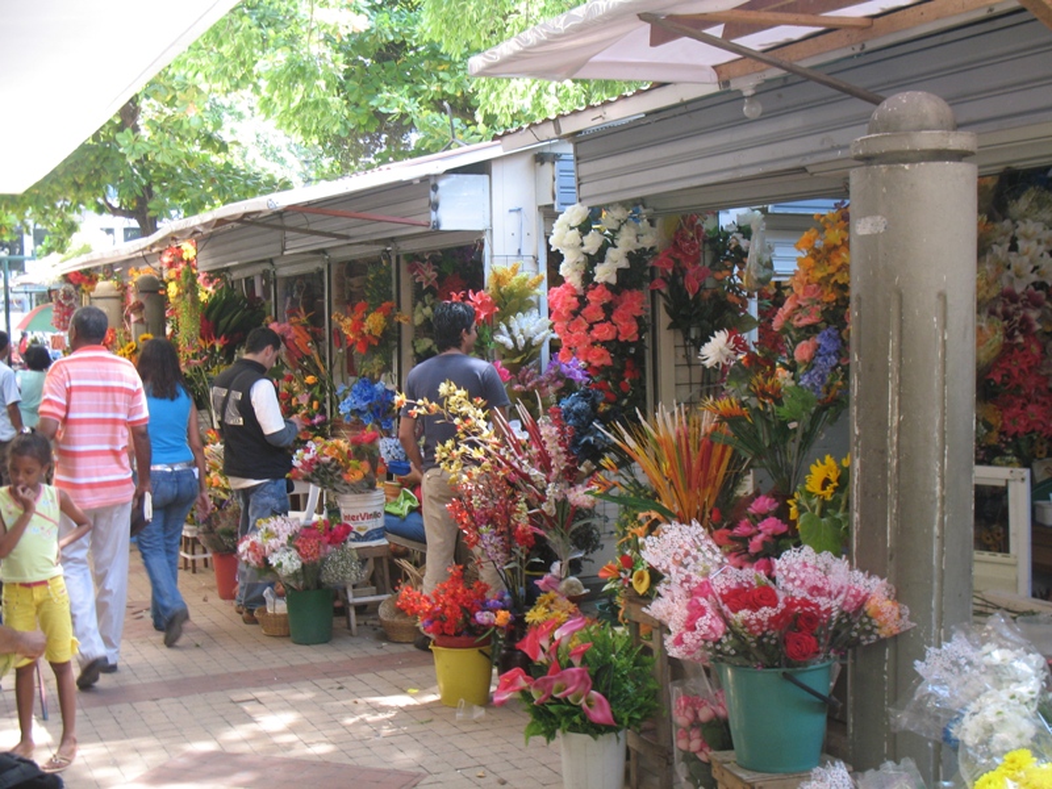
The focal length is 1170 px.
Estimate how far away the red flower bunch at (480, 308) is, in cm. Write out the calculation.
Edges: (454, 292), (490, 325)
Real size ≈ 30.2 cm
Apparent size = √((490 − 454)² + (325 − 292)²) = 49 px
Depth = focal length × real size ÷ apparent size = 1170 × 30.2 ÷ 49 = 721.1 cm
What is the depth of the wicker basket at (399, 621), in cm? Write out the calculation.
Edges: (381, 602), (413, 643)
Real size ≈ 31.5 cm
Apparent size = √((413 − 381)² + (643 − 602)²) = 52 px
Depth = focal length × real size ÷ apparent size = 1170 × 31.5 ÷ 52 = 708.8 cm
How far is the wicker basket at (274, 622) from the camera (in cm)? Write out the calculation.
Edges: (255, 618), (288, 618)
Real size ≈ 20.7 cm
Apparent size = 288 − 255 = 33 px
Depth = focal length × real size ÷ apparent size = 1170 × 20.7 ÷ 33 = 733.9 cm
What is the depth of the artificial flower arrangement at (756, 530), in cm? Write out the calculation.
Edges: (726, 553), (785, 503)
Real size ≈ 28.1 cm
Apparent size = √((785 − 726)² + (553 − 503)²) = 77 px
Depth = focal length × real size ÷ apparent size = 1170 × 28.1 ÷ 77 = 427.0 cm
